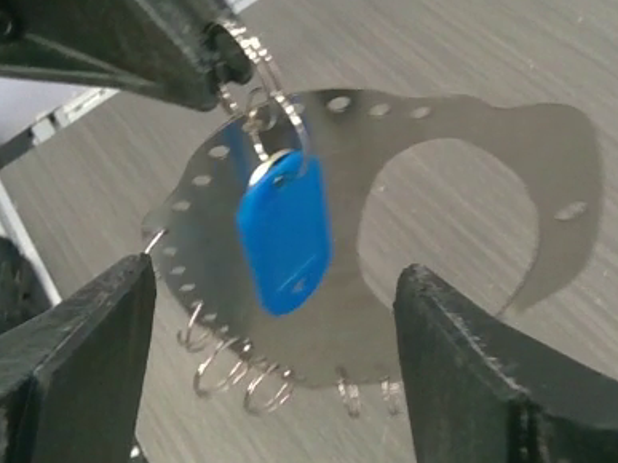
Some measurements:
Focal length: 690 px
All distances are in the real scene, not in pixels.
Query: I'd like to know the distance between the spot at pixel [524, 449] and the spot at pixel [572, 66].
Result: 63.1 cm
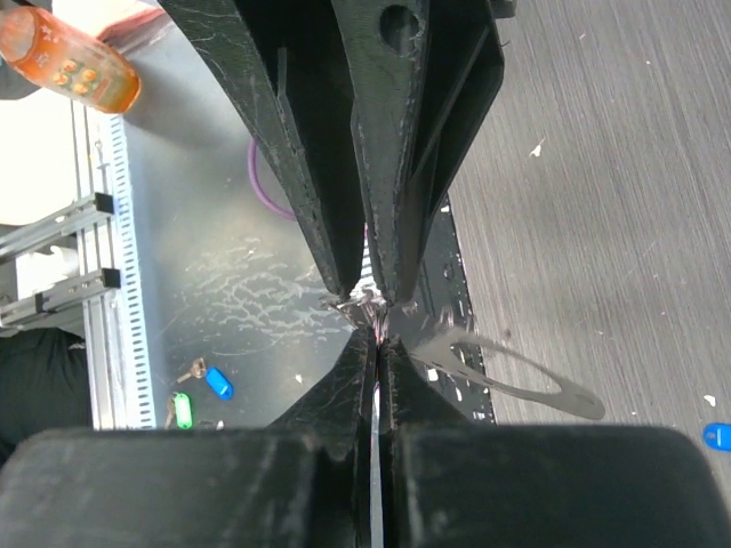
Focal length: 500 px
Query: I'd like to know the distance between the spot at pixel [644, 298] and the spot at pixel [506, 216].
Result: 15.2 cm
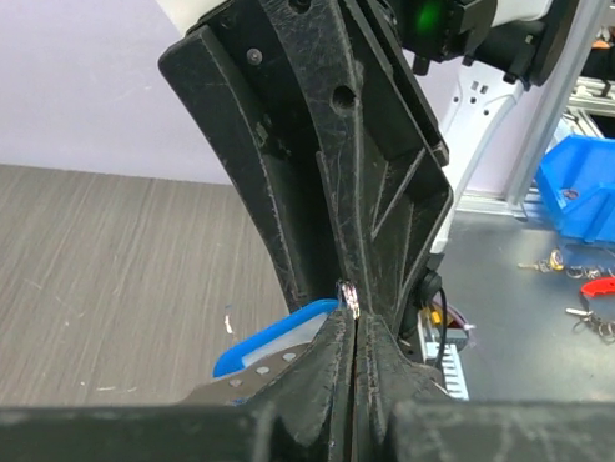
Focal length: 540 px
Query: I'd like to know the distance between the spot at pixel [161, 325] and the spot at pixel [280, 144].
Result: 50.0 cm
